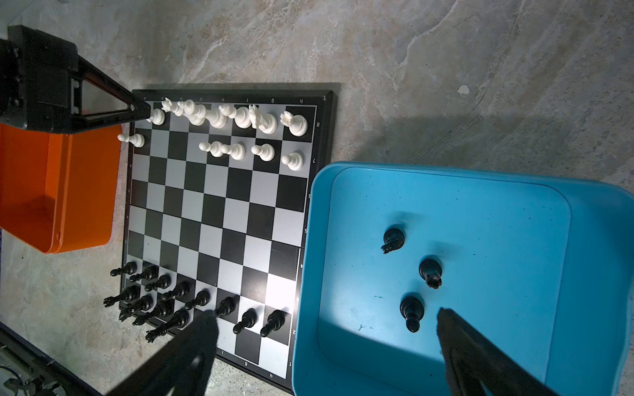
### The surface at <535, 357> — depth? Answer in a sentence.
It's 170 millimetres away.

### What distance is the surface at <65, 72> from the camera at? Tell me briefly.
Approximately 179 millimetres.

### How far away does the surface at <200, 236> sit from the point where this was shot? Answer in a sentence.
That's 259 millimetres.

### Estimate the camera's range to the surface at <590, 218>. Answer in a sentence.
The camera is 146 millimetres from the surface at <590, 218>.

